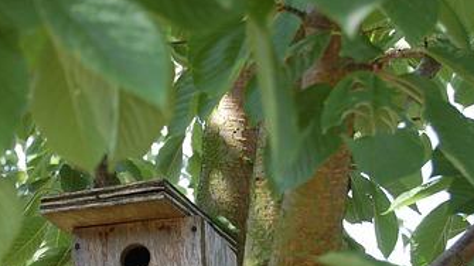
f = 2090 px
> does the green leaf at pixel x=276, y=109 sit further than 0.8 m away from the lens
yes
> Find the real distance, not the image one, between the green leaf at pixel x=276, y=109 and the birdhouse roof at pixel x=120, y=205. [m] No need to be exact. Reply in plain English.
Around 0.9 m.
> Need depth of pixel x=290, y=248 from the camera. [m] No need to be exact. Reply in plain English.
I'd estimate 1.8 m.
